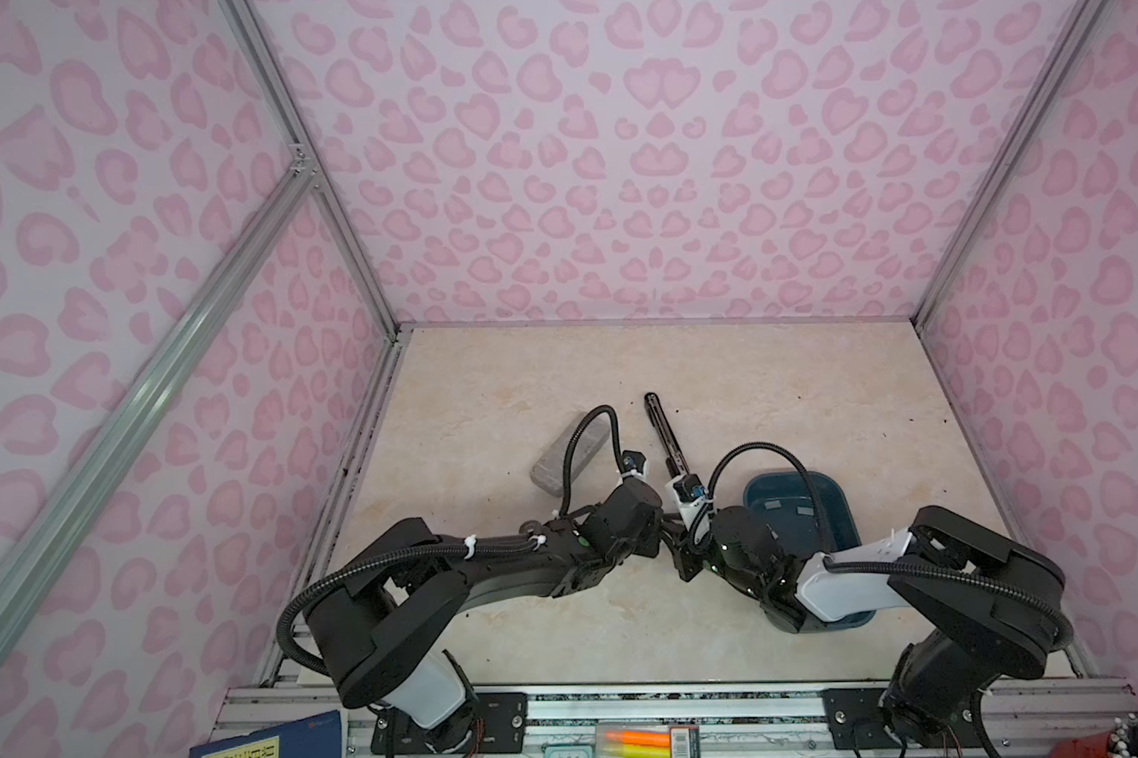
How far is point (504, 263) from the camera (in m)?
1.15
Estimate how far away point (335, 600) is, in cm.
46.4
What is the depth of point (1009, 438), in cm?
101.1
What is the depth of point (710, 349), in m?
1.19
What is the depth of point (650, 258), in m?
1.15
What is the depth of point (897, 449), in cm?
102.8
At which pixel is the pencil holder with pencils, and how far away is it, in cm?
(1120, 756), 58.4 cm
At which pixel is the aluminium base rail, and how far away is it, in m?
(752, 735), 0.738 m
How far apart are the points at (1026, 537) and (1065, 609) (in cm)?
11.9
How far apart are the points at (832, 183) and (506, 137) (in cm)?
59.1
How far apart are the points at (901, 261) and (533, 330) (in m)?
0.80
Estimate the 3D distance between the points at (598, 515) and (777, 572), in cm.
23.6
